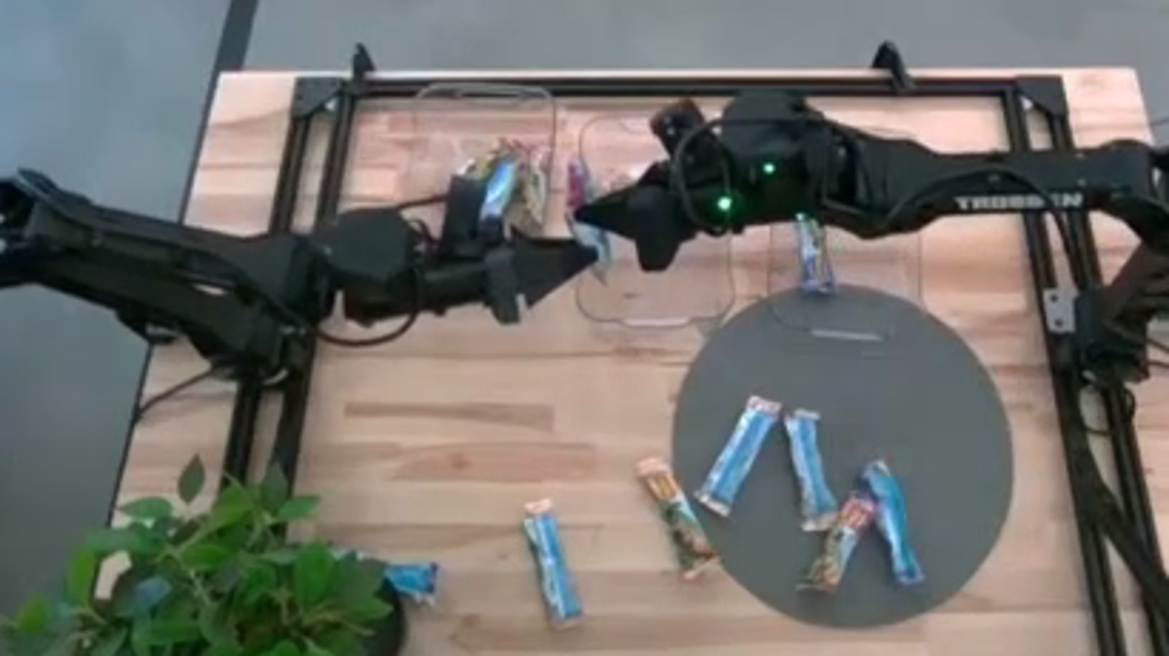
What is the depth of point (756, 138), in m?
0.66
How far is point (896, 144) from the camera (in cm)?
71.7
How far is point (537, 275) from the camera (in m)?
0.78
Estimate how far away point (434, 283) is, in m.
0.76
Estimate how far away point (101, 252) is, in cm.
69.9
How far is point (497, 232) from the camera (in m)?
0.88
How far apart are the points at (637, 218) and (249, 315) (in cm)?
45.8
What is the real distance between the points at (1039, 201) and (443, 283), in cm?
47.8
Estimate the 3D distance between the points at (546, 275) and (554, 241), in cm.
5.3
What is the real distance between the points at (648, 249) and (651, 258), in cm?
0.7
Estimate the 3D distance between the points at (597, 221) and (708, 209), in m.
0.10
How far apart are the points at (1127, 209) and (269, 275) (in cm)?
66.7
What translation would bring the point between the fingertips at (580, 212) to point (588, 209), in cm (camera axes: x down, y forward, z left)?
-0.2, -1.5, -0.9
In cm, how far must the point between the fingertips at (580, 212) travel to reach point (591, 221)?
1.8
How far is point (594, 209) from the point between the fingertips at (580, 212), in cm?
2.2
